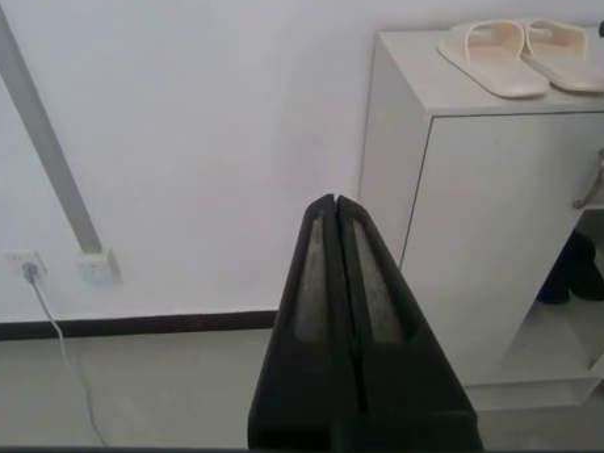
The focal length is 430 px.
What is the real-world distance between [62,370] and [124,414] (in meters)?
0.19

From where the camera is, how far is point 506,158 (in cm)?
49.4

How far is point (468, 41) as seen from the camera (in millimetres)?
515

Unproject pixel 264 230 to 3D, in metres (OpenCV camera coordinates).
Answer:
(-0.078, 0.008, 0.880)

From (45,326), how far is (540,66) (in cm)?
110.4

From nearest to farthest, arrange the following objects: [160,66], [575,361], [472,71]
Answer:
[472,71]
[160,66]
[575,361]

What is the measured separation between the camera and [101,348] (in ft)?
3.35

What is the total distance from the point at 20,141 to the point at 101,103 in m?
0.16

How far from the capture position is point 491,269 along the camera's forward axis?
0.63 meters

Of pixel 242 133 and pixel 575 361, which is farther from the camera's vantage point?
pixel 575 361

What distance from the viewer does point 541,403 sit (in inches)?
39.16

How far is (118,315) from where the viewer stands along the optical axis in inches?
39.71

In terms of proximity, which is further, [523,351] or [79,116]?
[523,351]

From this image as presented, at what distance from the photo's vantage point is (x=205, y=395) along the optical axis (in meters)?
0.96

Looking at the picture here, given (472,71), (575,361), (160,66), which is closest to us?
(472,71)

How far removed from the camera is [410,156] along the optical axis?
0.51 m

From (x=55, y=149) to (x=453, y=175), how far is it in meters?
0.64

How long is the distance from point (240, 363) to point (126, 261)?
13.97 inches

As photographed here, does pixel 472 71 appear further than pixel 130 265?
No

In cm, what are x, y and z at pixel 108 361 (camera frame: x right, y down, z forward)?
(-45.8, 31.9, 100.0)

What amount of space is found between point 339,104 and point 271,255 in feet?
1.19

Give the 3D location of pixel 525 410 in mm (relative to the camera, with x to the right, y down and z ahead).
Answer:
(518, 426, 981)

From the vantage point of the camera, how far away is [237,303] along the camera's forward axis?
1021mm
